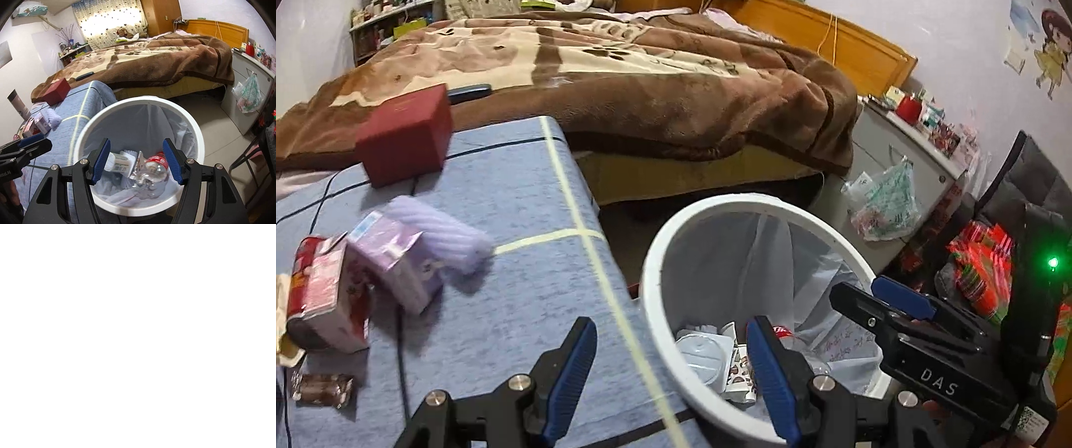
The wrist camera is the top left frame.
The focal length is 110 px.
measured depth of the surface at (211, 149) (m) = 0.569
which farther the white trash bin at (193, 124) or the white yogurt cup at (119, 163) = white yogurt cup
the surface at (70, 124) depth (from camera) (m) = 0.248
est. distance the white yogurt cup at (119, 163) to the white trash bin at (193, 124) (m) = 0.178
more distant: the surface at (167, 109) or the surface at (190, 124) = surface at (167, 109)
distance from camera to the surface at (144, 65) (m) = 0.557
foreground pick, the surface at (151, 136) vs the surface at (102, 45) = surface at (151, 136)
real distance the surface at (211, 149) to the surface at (167, 109) (m) = 0.622
